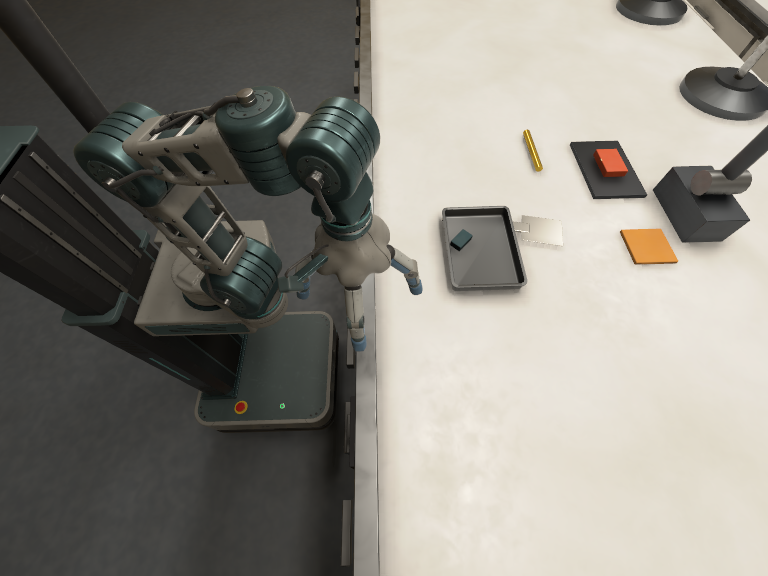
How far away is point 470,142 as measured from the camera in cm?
105.7

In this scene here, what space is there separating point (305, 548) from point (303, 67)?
3.232 m

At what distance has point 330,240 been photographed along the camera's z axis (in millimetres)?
412

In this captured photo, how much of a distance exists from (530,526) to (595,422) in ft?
0.735

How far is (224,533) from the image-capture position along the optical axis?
1323mm

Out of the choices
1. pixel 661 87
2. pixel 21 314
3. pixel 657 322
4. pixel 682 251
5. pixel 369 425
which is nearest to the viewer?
pixel 369 425

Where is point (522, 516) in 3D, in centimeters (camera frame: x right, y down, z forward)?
(23.1, 38.2, 58.7)

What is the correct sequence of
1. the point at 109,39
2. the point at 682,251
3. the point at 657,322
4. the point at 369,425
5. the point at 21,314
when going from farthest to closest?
the point at 109,39 → the point at 21,314 → the point at 682,251 → the point at 657,322 → the point at 369,425

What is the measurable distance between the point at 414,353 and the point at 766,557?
0.639 meters

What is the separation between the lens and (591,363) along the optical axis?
715 mm

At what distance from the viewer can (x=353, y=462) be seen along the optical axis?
0.612m

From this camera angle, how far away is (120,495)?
138.8 cm

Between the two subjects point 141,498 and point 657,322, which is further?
point 141,498

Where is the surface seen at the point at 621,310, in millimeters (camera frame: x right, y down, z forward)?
(523, 50, 774)

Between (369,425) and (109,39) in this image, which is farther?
(109,39)

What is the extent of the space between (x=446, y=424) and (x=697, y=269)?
27.83 inches

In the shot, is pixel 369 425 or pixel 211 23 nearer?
pixel 369 425

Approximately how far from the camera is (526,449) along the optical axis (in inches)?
25.08

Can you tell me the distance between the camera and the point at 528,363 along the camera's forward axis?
717mm

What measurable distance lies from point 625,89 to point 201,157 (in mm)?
1398

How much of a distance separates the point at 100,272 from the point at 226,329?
0.269m

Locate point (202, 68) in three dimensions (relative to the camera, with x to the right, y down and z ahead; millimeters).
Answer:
(-1502, -1817, 2907)

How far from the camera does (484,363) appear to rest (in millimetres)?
717
